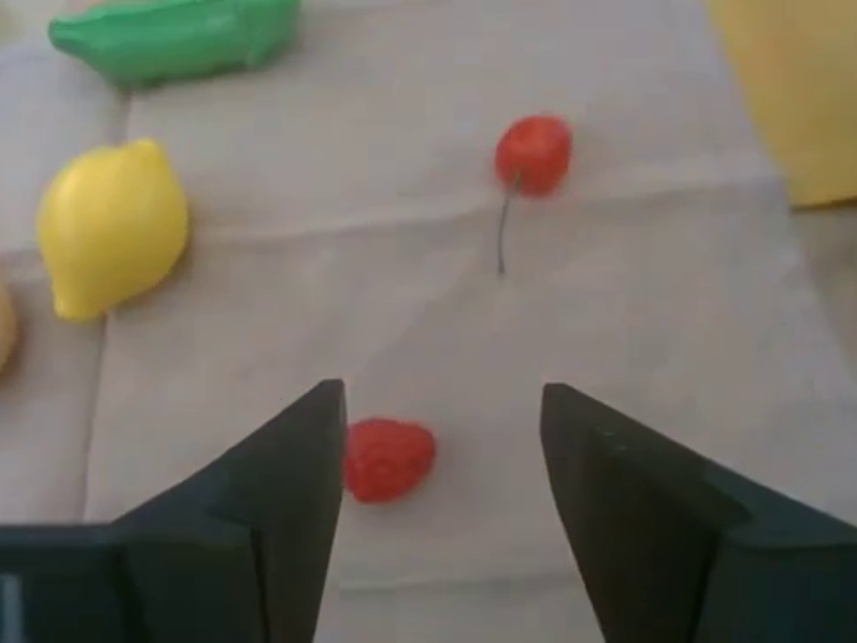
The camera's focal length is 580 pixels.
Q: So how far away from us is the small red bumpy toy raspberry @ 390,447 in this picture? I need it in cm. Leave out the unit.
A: 16.3
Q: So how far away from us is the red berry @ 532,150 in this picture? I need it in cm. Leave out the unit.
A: 18.7
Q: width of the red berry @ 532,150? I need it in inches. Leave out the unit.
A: 0.9
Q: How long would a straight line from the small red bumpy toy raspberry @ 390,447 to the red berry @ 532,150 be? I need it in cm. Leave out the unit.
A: 10.4
